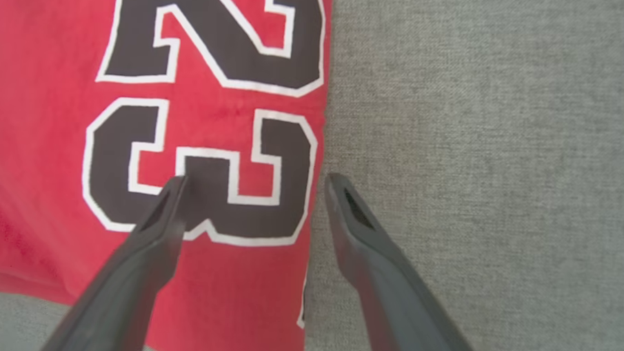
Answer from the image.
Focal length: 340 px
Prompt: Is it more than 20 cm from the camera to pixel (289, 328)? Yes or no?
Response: no

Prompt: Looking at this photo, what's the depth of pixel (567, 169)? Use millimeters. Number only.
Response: 127

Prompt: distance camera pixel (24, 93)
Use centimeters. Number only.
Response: 11.7

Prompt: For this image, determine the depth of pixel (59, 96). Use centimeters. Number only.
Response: 11.5

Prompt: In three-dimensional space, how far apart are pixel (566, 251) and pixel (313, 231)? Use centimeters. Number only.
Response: 9.0

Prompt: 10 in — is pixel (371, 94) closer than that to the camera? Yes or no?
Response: yes

